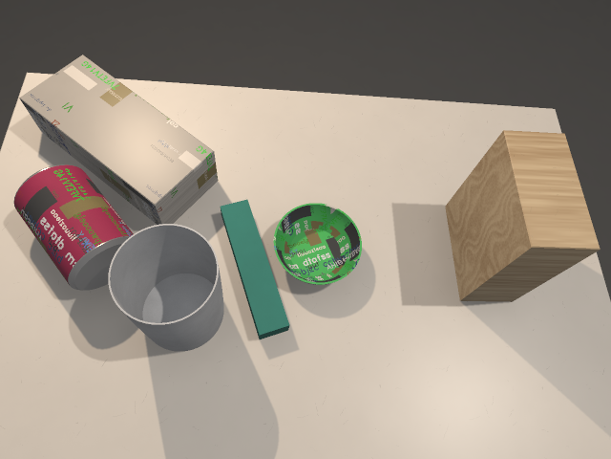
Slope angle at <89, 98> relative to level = 0°
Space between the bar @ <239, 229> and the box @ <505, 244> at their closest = 19 cm
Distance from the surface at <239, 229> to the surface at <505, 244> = 26 cm
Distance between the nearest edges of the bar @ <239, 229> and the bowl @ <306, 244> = 1 cm
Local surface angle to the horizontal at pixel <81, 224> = 6°
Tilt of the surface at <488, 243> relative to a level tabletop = 90°
